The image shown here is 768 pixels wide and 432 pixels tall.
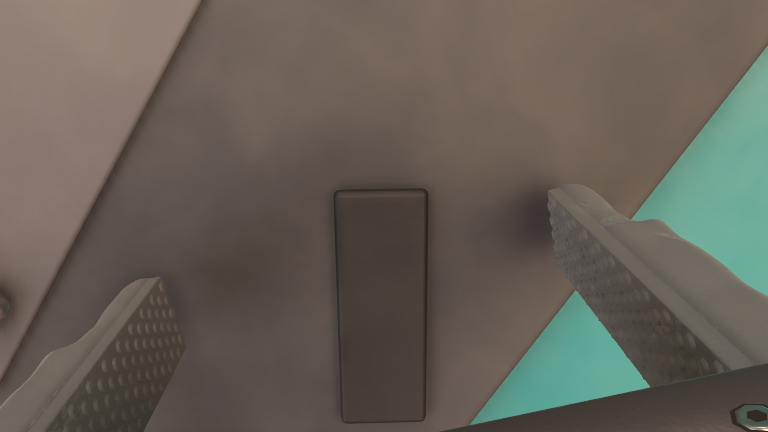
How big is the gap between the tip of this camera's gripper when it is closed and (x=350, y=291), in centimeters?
1.5

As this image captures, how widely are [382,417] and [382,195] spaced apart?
76 millimetres

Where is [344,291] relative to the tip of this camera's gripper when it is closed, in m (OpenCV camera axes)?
(-0.006, 0.007, 0.012)

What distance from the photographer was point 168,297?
18.3 centimetres

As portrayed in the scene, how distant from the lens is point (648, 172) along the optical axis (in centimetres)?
19.2

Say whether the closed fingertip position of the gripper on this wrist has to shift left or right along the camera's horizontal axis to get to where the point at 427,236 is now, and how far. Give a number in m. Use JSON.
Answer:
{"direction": "right", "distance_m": 0.020}

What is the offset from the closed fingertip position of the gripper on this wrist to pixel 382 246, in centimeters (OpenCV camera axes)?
(0.6, -0.7, 0.8)

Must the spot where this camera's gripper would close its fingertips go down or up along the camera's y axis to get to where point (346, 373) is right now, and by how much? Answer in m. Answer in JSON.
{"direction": "down", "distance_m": 0.034}

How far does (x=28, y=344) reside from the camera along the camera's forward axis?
0.670ft

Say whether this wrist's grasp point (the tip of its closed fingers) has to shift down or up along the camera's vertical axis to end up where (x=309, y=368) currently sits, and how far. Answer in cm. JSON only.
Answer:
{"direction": "down", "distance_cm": 3.4}

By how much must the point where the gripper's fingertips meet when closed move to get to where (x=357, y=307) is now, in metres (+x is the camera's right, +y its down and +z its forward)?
(-0.002, 0.012, 0.014)

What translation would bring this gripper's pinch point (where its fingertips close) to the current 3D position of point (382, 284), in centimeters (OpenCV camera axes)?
(0.6, 0.5, 1.2)

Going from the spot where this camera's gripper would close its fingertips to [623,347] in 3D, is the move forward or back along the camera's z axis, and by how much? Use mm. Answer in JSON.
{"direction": "back", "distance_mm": 46}

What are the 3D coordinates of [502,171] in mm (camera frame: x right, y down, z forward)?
(35, -13, 191)

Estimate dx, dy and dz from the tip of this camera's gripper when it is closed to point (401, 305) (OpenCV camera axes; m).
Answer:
(0.012, 0.012, 0.014)

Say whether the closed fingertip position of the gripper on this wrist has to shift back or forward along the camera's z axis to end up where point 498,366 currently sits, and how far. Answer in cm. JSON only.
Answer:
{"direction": "forward", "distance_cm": 2.6}

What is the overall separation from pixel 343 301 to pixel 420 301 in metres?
0.02

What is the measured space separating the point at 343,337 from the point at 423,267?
0.03 metres

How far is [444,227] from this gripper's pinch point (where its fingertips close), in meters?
0.03

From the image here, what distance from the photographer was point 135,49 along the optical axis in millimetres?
175
